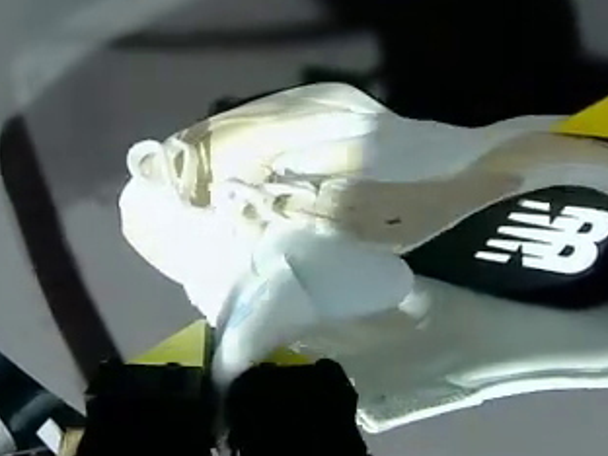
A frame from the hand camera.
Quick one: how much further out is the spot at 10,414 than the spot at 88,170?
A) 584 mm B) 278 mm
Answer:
A) 584 mm
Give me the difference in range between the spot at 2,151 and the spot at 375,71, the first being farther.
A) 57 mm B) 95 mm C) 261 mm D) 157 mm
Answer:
D) 157 mm
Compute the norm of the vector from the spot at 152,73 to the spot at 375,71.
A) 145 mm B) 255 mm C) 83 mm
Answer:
A) 145 mm
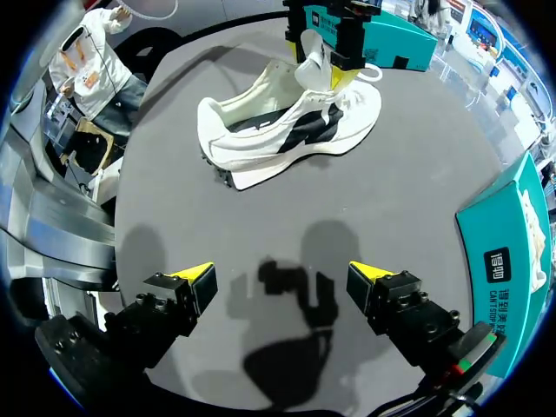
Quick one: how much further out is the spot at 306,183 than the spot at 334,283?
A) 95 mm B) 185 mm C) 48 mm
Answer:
C) 48 mm
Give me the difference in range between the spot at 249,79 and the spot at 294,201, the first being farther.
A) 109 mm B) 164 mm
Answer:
A) 109 mm
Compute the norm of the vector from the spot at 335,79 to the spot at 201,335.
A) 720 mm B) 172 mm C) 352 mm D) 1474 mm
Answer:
C) 352 mm
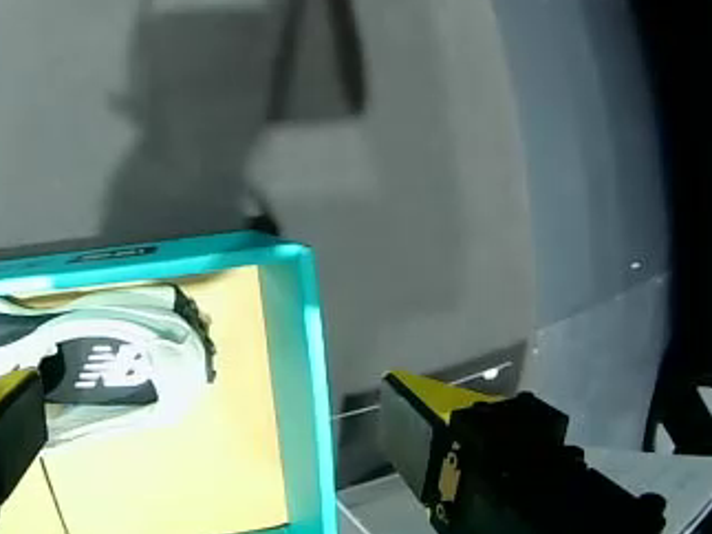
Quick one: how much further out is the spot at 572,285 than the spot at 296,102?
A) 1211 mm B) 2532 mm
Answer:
A) 1211 mm
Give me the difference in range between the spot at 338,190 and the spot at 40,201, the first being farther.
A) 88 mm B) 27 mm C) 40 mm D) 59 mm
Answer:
A) 88 mm
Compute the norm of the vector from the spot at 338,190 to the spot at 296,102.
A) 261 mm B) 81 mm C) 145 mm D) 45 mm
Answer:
B) 81 mm
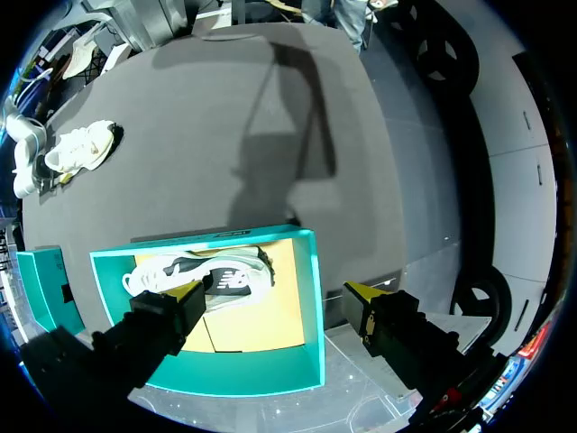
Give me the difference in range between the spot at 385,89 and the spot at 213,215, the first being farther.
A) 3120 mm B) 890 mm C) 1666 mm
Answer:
B) 890 mm
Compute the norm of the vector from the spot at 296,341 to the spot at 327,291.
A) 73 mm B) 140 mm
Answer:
B) 140 mm
